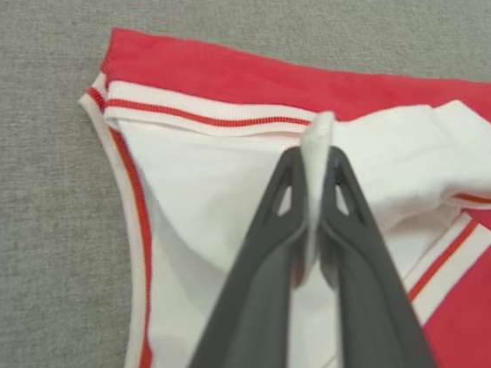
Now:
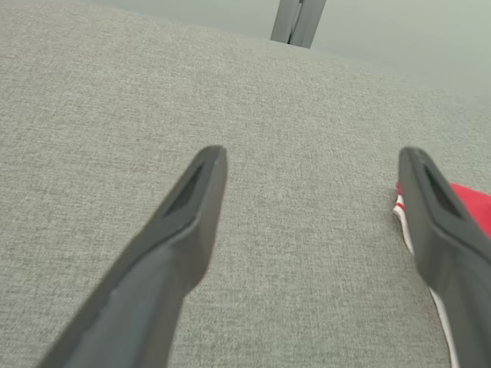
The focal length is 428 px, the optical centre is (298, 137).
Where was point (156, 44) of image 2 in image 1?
out of view
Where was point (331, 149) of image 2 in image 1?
[319, 15]
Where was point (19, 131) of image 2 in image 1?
out of view
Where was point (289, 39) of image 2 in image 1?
out of view
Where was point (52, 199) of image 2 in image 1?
out of view
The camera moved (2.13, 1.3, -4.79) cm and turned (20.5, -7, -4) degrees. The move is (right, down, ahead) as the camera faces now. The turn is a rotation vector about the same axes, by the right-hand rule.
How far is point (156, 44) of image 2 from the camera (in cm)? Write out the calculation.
Match in image 1: out of view, so can't triangulate
Depth ≈ 36.2 cm
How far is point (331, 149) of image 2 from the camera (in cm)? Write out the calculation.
Match in image 1: (319, 15)
Lens distortion: small
With the camera's turn undone = (319, 15) rotated by (-20.5, 7, 4) degrees = (374, 174)
Shift in x = 374 − 331 = 43 px
Pixels from centre = 374 − 298 = 76 px
Depth = (focal length × move right − pixels from centre × move ahead) / shift = (428 × 2.13 − 76 × (-4.79)) / 43 = (911.64 − (-364.04)) / 43 = 1275.68 / 43 = 29.7 cm
